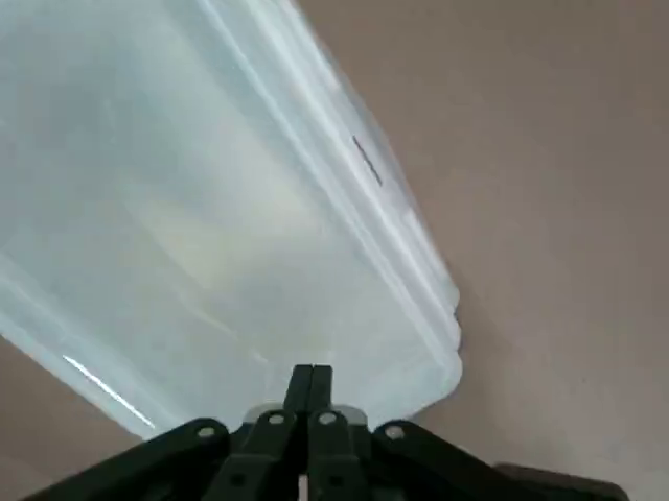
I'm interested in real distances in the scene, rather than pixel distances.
Operator: Tell me how far it is between the spot at (120, 301) and the spot at (622, 116). Roughly is fine. Use a full sentence.
Robot: The distance of the spot at (120, 301) from the spot at (622, 116) is about 37 cm.
Operator: How far back from the lens is the spot at (393, 160)? Roughly is fine. Tell me briefly.
Robot: The depth of the spot at (393, 160) is 27 cm.
Operator: what is distance between the spot at (431, 120) and the spot at (555, 175)
Roughly is fine. Use a full sentence.
Robot: As the crow flies, the spot at (431, 120) to the spot at (555, 175) is 10 cm.
